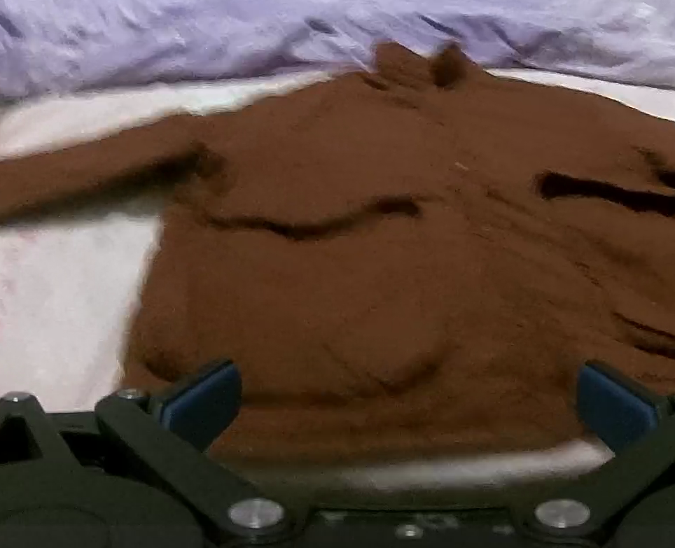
Q1. Which one is more distant from the lens: pixel 171,460 or pixel 299,408?
A. pixel 171,460
B. pixel 299,408
A1. B

Q2. Tell me the distance between the camera and pixel 330,388.
A. 1.20 meters
B. 0.32 meters
C. 0.50 meters
D. 0.77 meters
A2. B

Q3. When you look at this photo, can you tell me which of the two, pixel 258,376 or pixel 428,143, is positioned farther away from the camera that took it?
A. pixel 258,376
B. pixel 428,143
A3. B

Q4. What's the depth to pixel 371,98?
A. 0.59 meters
B. 0.37 meters
A4. A

Q5. Report the depth value at pixel 317,426.
A. 0.59 meters
B. 0.31 meters
A5. B

